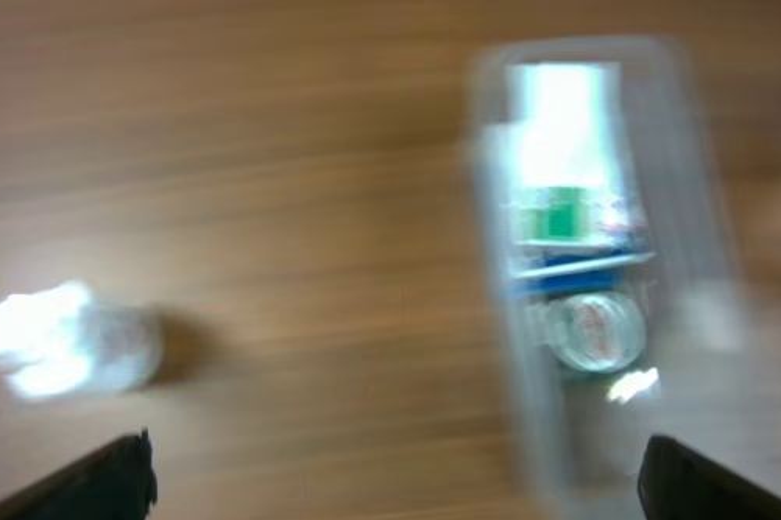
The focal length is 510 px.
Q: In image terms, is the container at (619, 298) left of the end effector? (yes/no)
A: No
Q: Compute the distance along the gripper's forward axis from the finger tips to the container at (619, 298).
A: ~26.5 centimeters
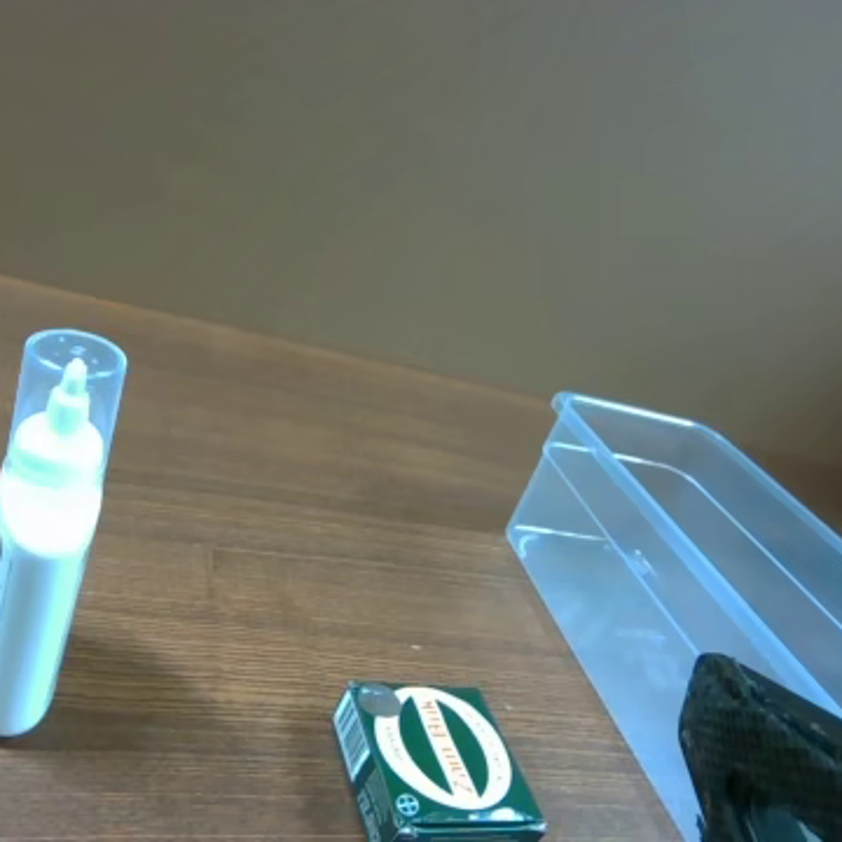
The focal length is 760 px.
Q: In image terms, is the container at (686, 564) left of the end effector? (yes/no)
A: No
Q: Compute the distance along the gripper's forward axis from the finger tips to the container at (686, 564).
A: ~21.0 centimeters
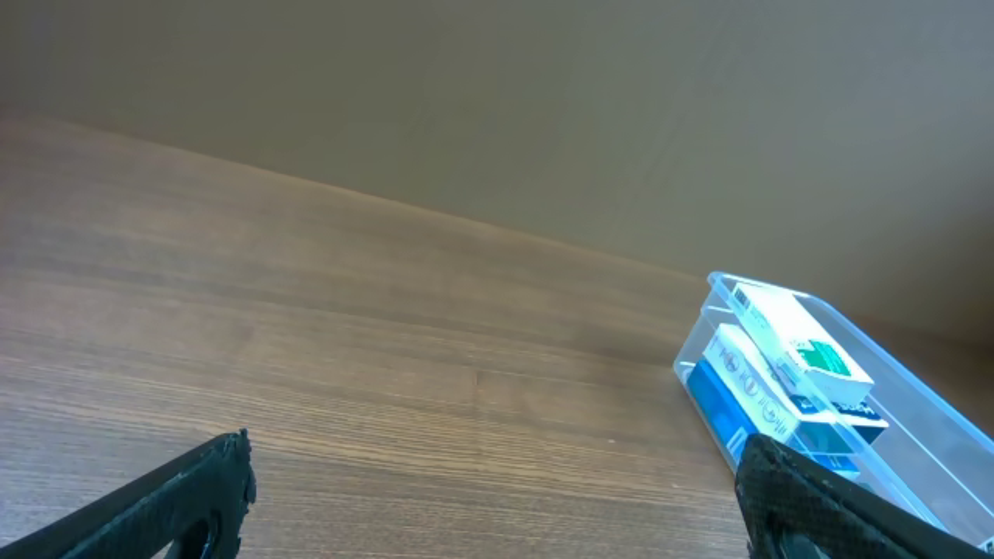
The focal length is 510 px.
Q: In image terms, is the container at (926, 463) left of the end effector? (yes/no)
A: No
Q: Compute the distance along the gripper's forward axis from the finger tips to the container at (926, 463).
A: ~19.0 centimeters
